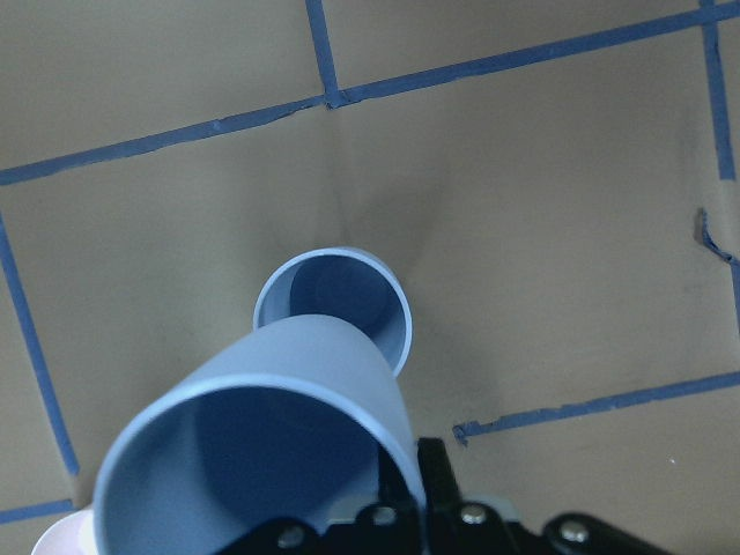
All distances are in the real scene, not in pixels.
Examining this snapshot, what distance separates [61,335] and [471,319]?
11.19 inches

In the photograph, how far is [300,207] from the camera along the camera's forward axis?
35.5 centimetres

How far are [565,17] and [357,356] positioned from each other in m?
0.274

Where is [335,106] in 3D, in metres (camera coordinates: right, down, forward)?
(-0.027, -0.108, 0.345)

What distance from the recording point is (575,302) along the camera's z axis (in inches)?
14.14

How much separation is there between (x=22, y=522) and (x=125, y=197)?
25.8 centimetres

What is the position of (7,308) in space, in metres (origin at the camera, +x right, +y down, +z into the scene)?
(-0.257, 0.024, 0.370)

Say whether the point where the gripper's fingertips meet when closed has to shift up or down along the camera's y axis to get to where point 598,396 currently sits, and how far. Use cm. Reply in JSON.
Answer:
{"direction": "down", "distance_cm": 2.4}

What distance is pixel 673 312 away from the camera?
14.11 inches

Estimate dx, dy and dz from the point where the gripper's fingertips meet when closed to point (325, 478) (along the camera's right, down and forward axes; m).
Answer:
(-0.030, 0.017, 0.041)

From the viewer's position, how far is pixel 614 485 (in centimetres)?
37.7

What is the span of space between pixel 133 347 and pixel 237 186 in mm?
135

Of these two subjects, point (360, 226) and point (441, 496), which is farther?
point (360, 226)

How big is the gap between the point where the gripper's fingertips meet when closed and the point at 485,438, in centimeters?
23.1

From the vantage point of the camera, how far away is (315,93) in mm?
344

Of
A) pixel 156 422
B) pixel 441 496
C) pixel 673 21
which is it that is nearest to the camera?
pixel 441 496

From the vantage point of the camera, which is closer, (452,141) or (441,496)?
(441,496)

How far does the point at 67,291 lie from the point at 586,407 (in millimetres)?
367

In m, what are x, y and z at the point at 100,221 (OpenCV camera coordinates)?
(-0.187, -0.035, 0.360)

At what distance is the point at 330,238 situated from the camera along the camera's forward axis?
357mm

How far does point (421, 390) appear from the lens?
370mm

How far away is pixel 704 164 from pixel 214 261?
12.93 inches

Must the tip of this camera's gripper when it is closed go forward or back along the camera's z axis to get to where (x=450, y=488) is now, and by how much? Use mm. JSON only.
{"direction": "back", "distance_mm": 32}

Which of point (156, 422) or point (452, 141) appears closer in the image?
point (156, 422)

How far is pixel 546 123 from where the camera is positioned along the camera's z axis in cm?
34.3

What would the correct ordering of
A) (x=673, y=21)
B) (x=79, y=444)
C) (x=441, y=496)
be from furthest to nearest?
1. (x=79, y=444)
2. (x=673, y=21)
3. (x=441, y=496)

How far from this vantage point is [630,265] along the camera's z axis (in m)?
0.355
